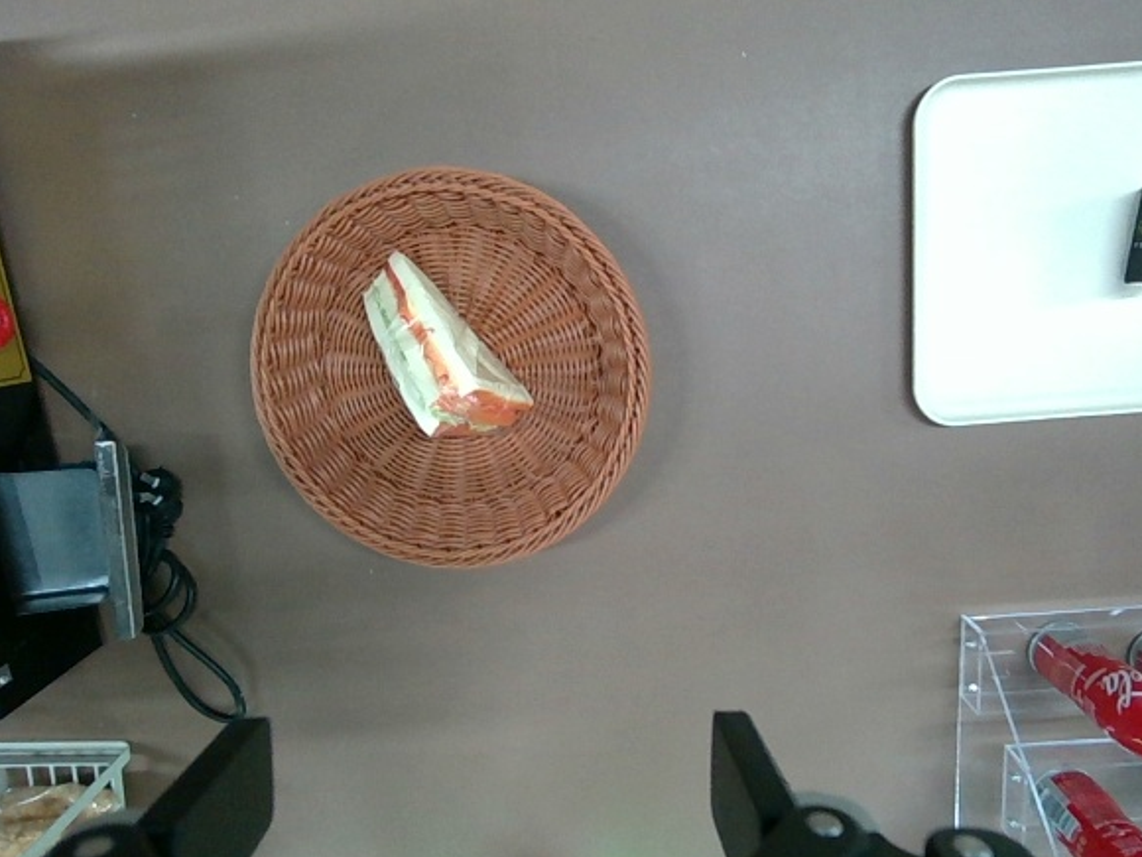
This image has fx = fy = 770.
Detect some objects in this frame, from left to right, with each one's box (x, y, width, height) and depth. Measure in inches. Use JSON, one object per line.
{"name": "round wicker basket", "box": [252, 167, 398, 400], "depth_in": 23.1}
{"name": "wrapped sandwich", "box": [364, 252, 170, 185], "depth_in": 19.3}

